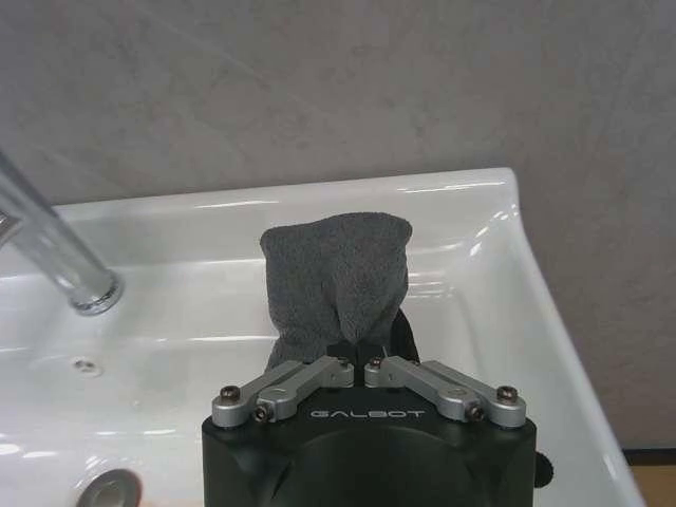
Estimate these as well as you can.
the chrome tap at (x=53, y=255) distance from lens: 32.8 centimeters.
the drain at (x=107, y=489) depth value: 37.4 centimeters.
the chrome tap at (x=53, y=255) / the drain at (x=107, y=489) distance: 22.2 centimeters.
